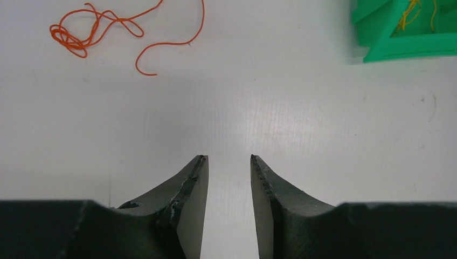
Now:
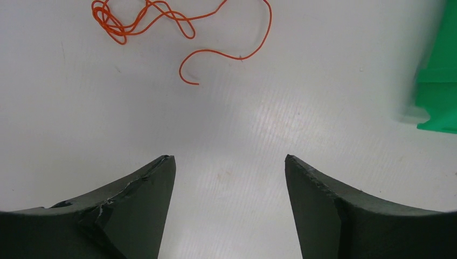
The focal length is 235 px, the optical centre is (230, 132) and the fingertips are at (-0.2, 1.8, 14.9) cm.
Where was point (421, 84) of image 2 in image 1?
[356, 24]
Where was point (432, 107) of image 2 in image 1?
[370, 41]
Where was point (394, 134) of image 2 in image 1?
[349, 76]
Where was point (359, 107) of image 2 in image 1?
[309, 60]
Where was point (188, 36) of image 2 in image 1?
[138, 35]
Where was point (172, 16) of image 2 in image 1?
[120, 21]
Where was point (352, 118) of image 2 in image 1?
[306, 71]
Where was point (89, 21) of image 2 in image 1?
[51, 44]
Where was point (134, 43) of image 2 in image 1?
[94, 53]
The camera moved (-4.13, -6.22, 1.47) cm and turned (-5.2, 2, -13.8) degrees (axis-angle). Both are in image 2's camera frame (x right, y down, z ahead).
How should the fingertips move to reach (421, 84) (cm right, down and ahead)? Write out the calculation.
Match in image 1: (356, 24)
Lens distortion: small
With the camera's turn undone = (356, 24) rotated by (5.2, -2, 13.8) degrees = (375, 33)
Disparity in y = 33 − 84 = -51 px
Pixels from centre = 33 − 132 = -99 px
Depth = (focal length × move down − pixels from centre × move ahead) ÷ disparity = (235 × (-6.22) − (-99) × 1.47) ÷ (-51) = (-1461.7 − (-145.53)) ÷ (-51) = -1316.17 ÷ (-51) = 25.8 cm
Right of the camera ≈ 21.5 cm
Down from the camera ≈ -5.4 cm
Offset = (right, down, depth) − fingertips = (21.5, -5.4, 25.8) − (-0.2, 1.8, 14.9) = (21.7, -7.2, 10.9) cm
Between the fingers? no
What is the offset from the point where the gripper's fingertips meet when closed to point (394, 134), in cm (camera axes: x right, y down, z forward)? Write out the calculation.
Match in image 1: (349, 76)
Lens distortion: small
With the camera's turn undone = (349, 76) rotated by (5.2, -2, 13.8) degrees = (354, 84)
Disparity in y = 84 − 134 = -50 px
Pixels from centre = 84 − 132 = -48 px
Depth = (focal length × move down − pixels from centre × move ahead) ÷ disparity = (235 × (-6.22) − (-48) × 1.47) ÷ (-50) = (-1461.7 − (-70.56)) ÷ (-50) = -1391.14 ÷ (-50) = 27.8 cm
Right of the camera ≈ 19.8 cm
Down from the camera ≈ 0.2 cm
Offset = (right, down, depth) − fingertips = (19.8, 0.2, 27.8) − (-0.2, 1.8, 14.9) = (20.0, -1.6, 12.9) cm
Between the fingers? no
